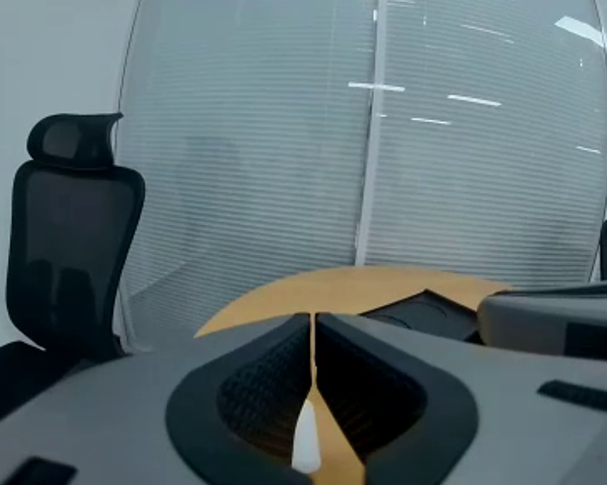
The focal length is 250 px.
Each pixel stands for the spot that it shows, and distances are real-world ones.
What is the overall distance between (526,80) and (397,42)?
1.732 ft

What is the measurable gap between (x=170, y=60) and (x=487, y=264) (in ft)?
4.857

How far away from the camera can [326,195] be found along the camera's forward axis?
840 millimetres

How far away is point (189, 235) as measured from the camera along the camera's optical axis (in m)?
0.958

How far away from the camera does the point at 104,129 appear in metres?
0.483

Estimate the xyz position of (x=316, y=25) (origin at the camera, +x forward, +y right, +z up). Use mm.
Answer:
(679, 39, 753)

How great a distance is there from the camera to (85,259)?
52.4cm

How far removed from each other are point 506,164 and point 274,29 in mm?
984

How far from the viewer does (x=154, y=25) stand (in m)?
0.743

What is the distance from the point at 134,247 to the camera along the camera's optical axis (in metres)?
1.017

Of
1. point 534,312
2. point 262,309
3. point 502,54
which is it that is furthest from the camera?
point 502,54

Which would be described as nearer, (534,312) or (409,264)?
(534,312)

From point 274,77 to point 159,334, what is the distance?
1.243 metres

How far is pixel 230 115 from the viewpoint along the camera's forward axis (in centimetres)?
81.0

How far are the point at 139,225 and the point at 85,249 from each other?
1.643 feet

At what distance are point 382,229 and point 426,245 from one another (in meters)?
0.171

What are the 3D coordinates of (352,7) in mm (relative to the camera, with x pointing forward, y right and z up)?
(640, 171, 820)

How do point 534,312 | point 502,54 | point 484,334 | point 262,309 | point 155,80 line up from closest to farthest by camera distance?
1. point 534,312
2. point 484,334
3. point 262,309
4. point 502,54
5. point 155,80

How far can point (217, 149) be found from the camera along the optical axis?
0.849 meters

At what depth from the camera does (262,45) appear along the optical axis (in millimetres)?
724

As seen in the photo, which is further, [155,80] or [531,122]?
[155,80]

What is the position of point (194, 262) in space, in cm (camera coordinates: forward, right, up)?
(98.6, -43.9, -8.9)

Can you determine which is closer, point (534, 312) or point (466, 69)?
point (534, 312)
